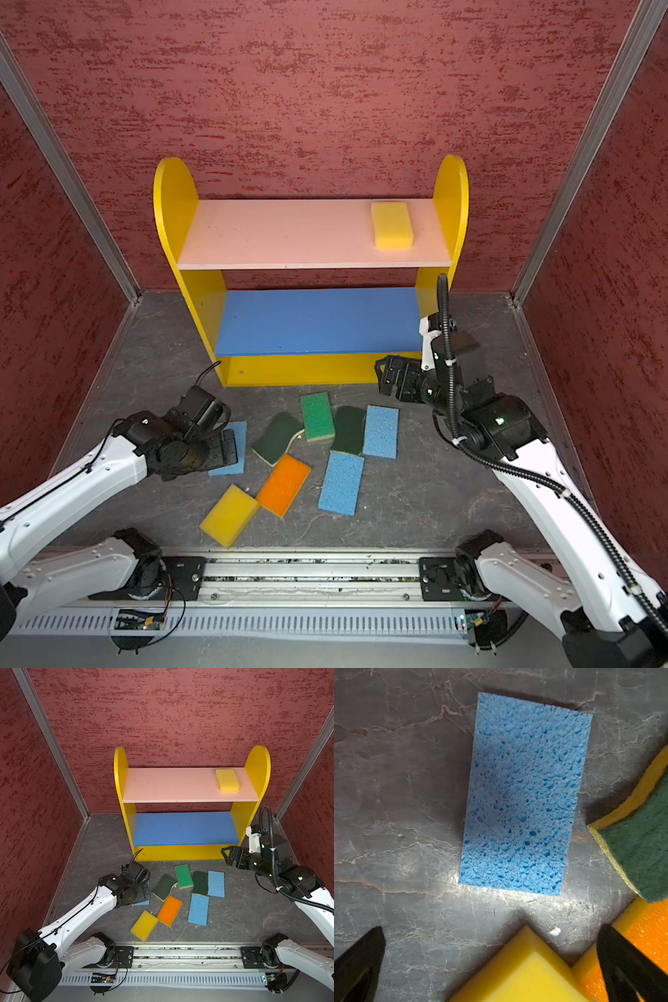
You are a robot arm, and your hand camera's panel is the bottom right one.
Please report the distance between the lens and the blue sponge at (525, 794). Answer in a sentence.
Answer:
The camera is 15 centimetres from the blue sponge at (525, 794).
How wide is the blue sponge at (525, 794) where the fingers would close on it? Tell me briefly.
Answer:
7 centimetres wide.
